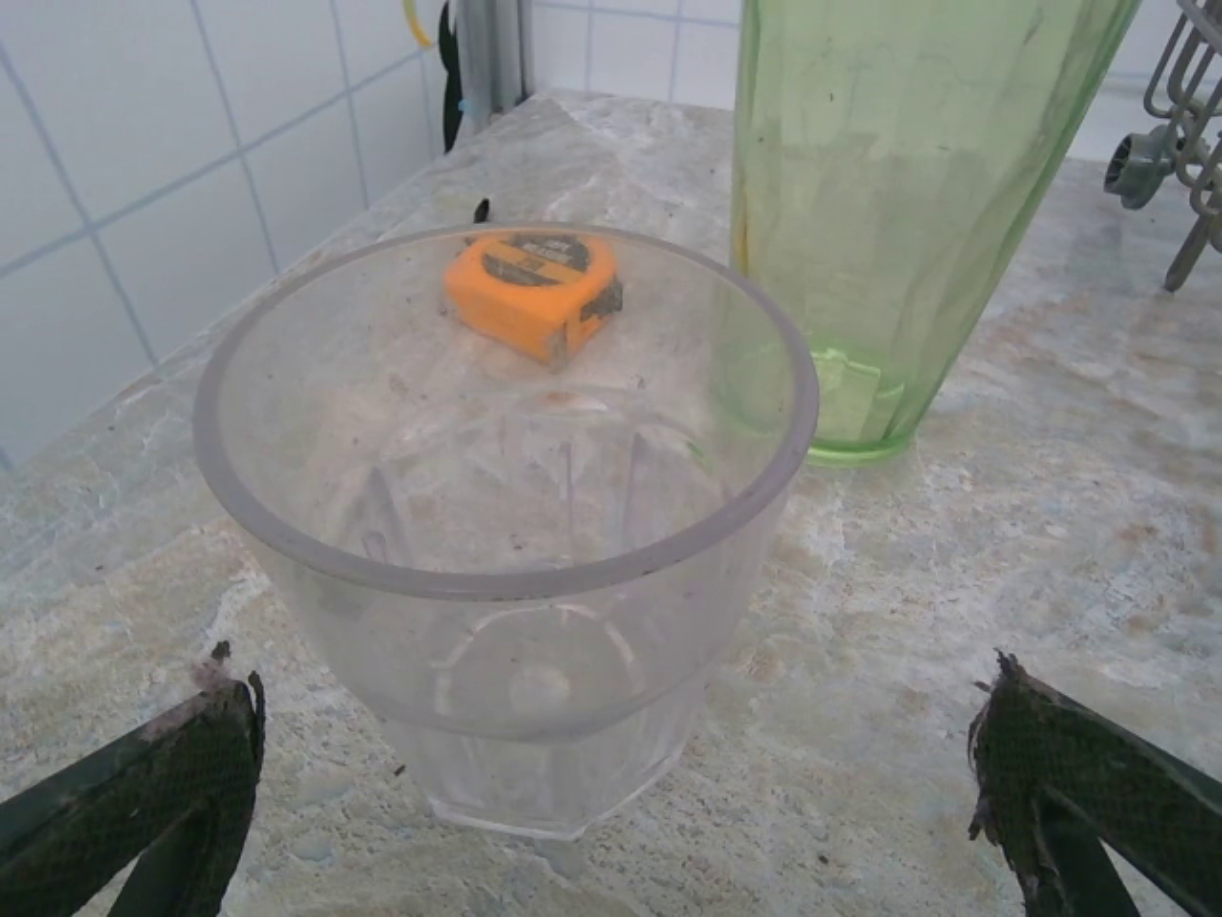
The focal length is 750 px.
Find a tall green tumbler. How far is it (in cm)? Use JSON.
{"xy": [917, 211], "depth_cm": 15.9}
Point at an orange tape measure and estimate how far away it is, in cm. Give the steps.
Location: (535, 291)
Endpoints: (447, 298), (621, 298)
Size in pixels = 621 - 447 = 174 px
Actual size ≈ 3.2 cm
Depth = focal length × actual size / size in pixels = 750 × 3.2 / 174 = 13.8 cm
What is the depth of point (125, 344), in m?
0.305
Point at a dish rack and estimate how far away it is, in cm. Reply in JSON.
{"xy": [1180, 134], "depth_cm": 33.5}
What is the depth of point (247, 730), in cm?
9.3
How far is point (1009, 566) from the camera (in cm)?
19.4
